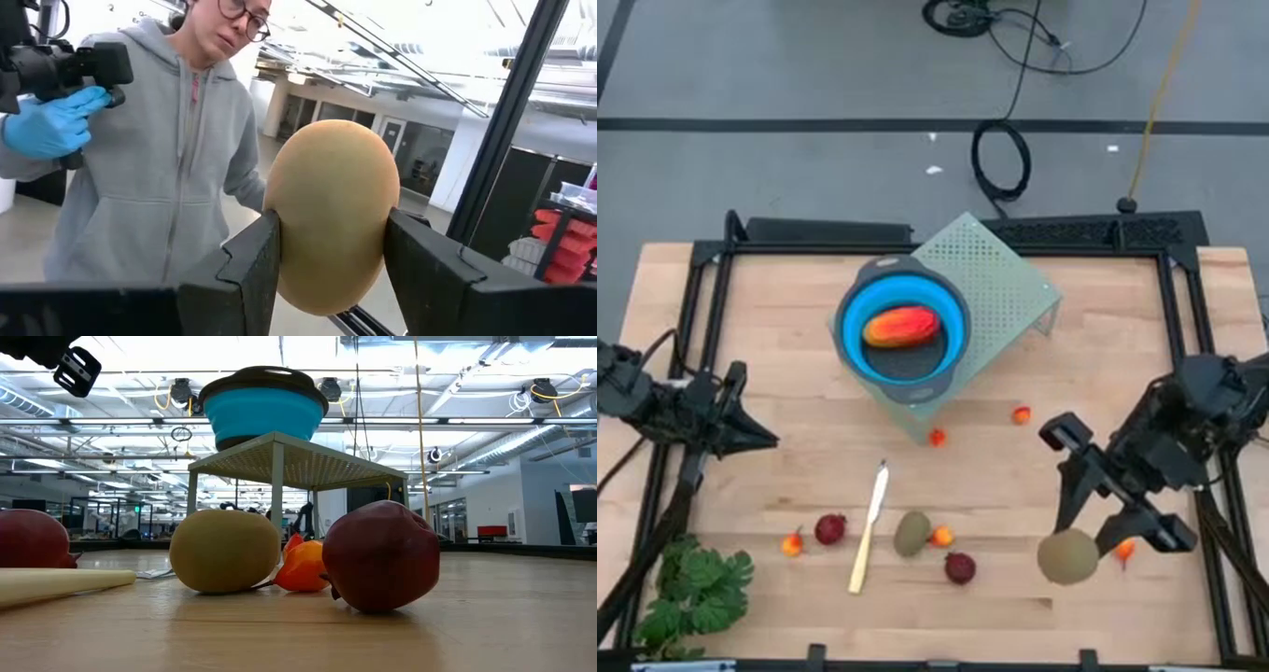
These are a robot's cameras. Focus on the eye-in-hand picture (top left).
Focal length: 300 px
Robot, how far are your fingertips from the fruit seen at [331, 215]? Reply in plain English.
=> Right now, the fruit seen at [331, 215] is 1.5 cm from the gripper tips.
